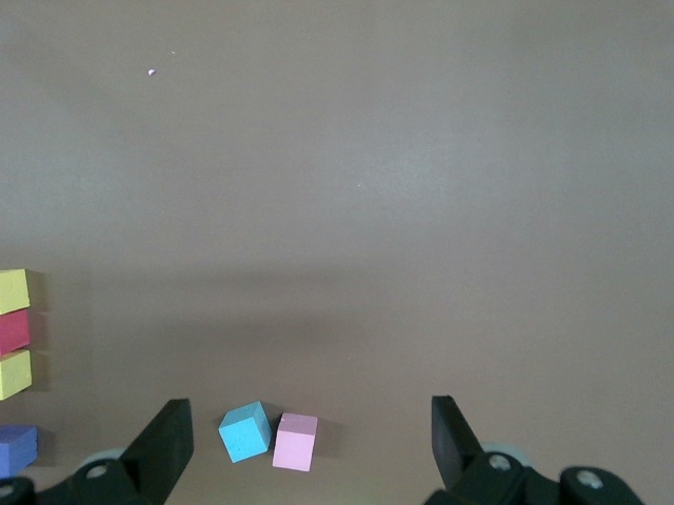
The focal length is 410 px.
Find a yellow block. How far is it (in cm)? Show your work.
Position in the image: (15, 363)
Edge pixels: (15, 351), (15, 392)
Apparent size = 392 - 351 = 41 px
True size ≈ 6.6 cm
Depth = focal length · true size / apparent size = 410 · 6.6 / 41 = 66.0 cm
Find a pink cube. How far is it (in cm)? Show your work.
Position in the image: (296, 436)
Edge pixels: (276, 438), (313, 445)
Apparent size = √((313 - 276)² + (445 - 438)²) = 38 px
True size ≈ 5.9 cm
Depth = focal length · true size / apparent size = 410 · 5.9 / 38 = 63.7 cm
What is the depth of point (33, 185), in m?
0.65
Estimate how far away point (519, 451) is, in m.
0.68
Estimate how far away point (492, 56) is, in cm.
61.6
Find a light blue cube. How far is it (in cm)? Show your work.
Position in the image: (244, 428)
Edge pixels: (237, 408), (253, 455)
Apparent size = √((253 - 237)² + (455 - 408)²) = 50 px
True size ≈ 7.6 cm
Depth = focal length · true size / apparent size = 410 · 7.6 / 50 = 62.3 cm
